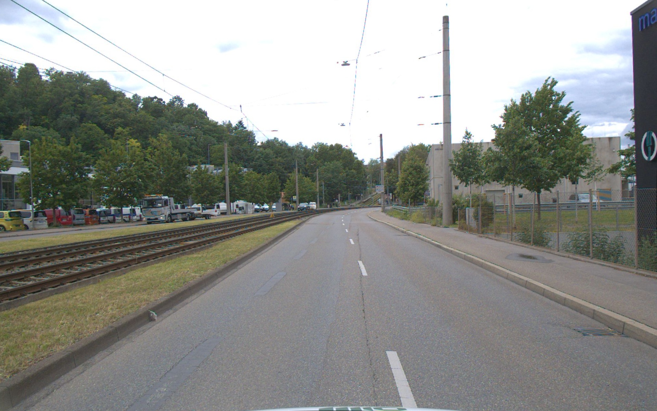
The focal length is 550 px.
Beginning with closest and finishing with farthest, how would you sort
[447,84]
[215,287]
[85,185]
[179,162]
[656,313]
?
[656,313] < [215,287] < [447,84] < [85,185] < [179,162]

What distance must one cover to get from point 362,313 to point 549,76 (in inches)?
1256

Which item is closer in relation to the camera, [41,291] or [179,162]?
[41,291]

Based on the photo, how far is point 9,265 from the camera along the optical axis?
1424cm

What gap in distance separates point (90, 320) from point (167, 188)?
63743 mm

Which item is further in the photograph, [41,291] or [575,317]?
[41,291]

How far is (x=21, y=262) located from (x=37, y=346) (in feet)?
35.1

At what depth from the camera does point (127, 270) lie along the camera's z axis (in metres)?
12.2

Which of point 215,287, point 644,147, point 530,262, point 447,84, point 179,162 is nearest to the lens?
point 215,287

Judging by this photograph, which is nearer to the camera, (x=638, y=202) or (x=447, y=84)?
(x=638, y=202)

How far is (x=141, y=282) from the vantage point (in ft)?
33.3

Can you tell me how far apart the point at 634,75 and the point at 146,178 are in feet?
165

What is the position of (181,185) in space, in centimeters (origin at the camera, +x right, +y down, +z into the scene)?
(-1882, -201, 6812)

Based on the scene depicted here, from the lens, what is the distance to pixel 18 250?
61.6ft

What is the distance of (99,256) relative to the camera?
1593 centimetres

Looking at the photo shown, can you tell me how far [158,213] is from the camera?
5404 centimetres

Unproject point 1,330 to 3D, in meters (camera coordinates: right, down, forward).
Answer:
(-3.85, 1.42, 6.41)

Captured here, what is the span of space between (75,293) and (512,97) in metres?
33.9

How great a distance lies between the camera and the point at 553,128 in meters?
34.4

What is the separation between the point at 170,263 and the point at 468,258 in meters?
8.05

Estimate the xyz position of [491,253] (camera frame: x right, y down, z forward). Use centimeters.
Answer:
(444, 137, 1559)

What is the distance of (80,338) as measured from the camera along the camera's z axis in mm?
5795

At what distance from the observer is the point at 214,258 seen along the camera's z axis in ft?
48.0
